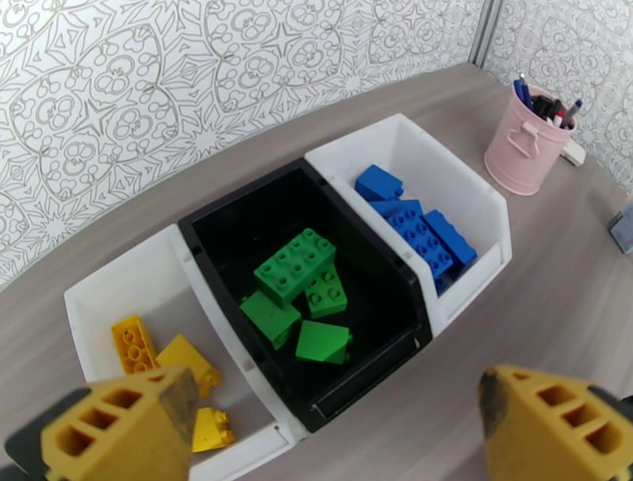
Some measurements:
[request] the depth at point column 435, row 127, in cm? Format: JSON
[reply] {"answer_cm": 44.0}
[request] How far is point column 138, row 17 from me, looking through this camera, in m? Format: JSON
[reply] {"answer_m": 0.225}
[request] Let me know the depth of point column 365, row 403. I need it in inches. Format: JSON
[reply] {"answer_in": 9.4}
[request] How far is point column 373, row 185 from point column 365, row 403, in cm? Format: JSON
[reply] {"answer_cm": 20.3}
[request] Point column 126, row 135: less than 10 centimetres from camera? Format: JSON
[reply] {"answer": false}
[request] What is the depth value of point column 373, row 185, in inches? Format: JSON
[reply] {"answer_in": 12.7}
